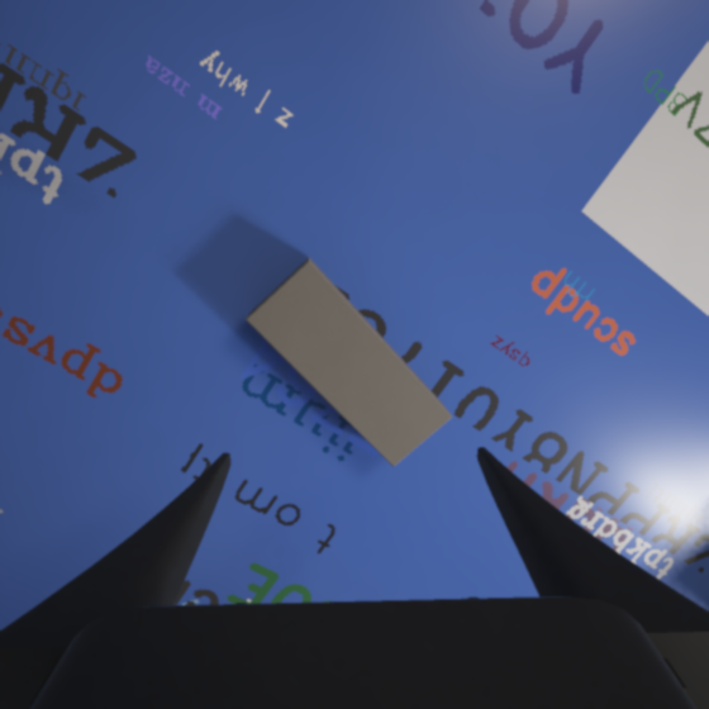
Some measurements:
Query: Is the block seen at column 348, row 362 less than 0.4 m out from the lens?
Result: Yes.
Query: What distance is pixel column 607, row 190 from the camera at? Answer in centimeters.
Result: 21.3
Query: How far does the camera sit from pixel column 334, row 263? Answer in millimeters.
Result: 210
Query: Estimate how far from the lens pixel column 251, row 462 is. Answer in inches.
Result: 9.1
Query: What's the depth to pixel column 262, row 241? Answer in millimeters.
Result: 205
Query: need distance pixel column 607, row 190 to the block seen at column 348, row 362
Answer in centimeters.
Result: 14.2
